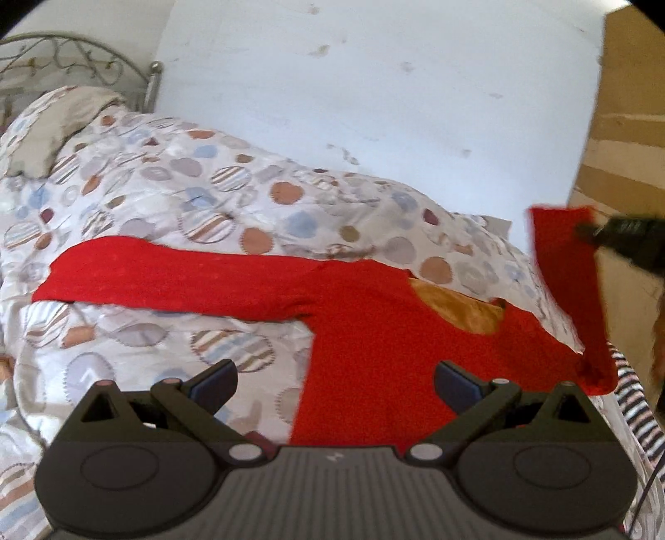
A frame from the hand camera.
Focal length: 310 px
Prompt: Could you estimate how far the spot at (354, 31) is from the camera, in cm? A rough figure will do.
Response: 105 cm

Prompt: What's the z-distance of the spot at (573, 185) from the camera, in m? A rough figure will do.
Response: 1.15 m

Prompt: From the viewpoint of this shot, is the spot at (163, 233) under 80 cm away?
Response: yes

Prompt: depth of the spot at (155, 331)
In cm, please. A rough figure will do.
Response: 26 cm

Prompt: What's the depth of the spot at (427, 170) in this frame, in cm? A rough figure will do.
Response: 129 cm

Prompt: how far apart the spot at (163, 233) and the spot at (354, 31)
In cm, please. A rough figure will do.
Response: 133 cm

